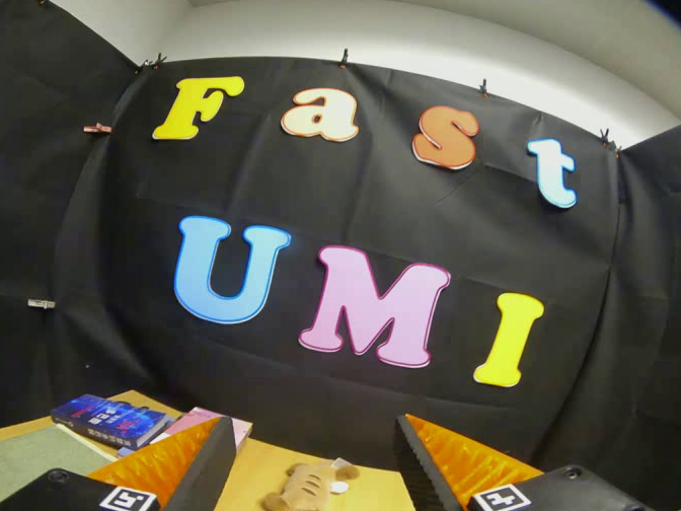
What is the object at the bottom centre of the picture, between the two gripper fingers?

It is a small tan and brown plush toy.

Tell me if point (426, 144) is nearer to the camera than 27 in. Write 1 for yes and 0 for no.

0

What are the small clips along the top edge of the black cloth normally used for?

Holding fabric in place

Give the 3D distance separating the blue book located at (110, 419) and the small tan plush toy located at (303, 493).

about 19.1 in

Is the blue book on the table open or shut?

Shut

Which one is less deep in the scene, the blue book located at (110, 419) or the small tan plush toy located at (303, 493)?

the small tan plush toy

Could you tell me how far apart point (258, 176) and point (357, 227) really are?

about 13.6 in

